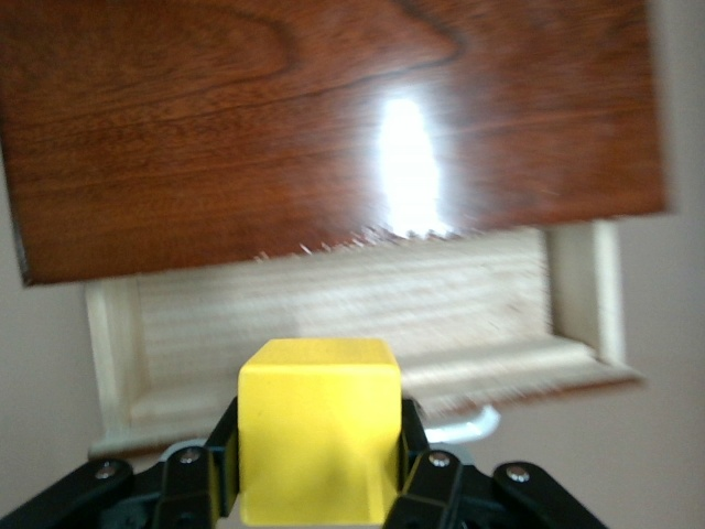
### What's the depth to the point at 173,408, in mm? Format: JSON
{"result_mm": 260}

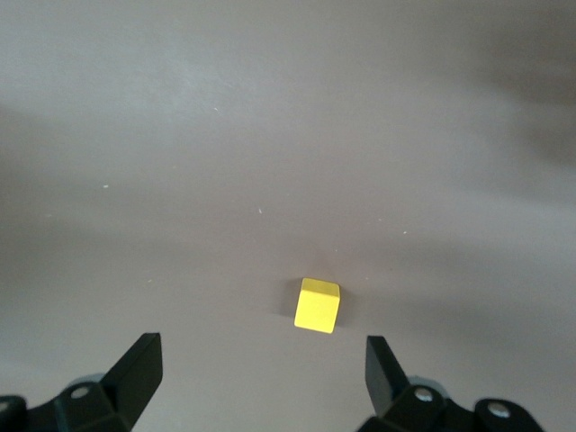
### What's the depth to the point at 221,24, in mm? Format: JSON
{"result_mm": 428}

